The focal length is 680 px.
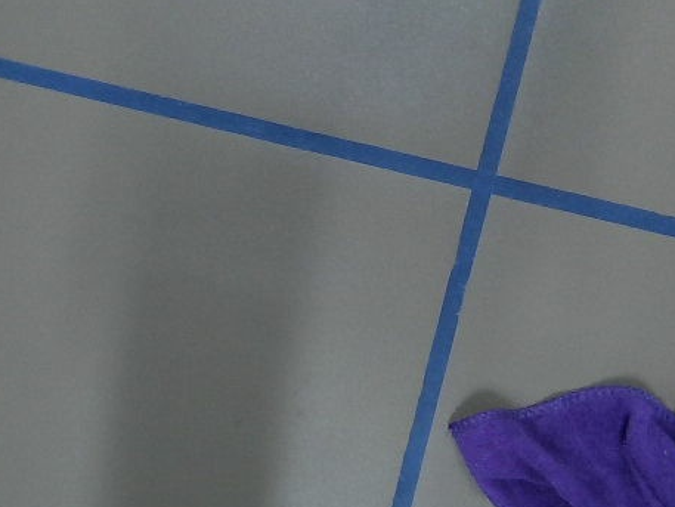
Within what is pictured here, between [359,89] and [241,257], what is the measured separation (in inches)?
4.14

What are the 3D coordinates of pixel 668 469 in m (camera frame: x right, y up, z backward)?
(0.159, -0.104, -0.328)

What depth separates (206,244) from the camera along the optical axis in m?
0.35

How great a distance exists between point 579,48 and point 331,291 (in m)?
0.17

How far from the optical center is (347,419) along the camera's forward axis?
0.35 meters

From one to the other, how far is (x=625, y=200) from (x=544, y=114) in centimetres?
5.9

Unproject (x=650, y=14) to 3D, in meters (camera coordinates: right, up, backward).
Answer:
(0.156, 0.119, -0.352)

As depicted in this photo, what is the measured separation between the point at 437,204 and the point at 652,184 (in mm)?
107

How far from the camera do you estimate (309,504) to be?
34.9 cm

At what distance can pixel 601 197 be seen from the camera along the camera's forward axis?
35.1cm

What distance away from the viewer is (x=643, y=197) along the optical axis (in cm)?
35.0

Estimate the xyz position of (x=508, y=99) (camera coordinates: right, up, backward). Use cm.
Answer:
(8.6, 7.7, -35.2)

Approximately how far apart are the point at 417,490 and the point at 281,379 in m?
0.09

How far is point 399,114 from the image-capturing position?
35.3cm

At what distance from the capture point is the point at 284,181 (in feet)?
1.16

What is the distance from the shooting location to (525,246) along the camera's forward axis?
35.1 cm

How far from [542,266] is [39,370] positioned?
0.27 m

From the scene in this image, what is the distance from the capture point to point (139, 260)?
1.160 ft
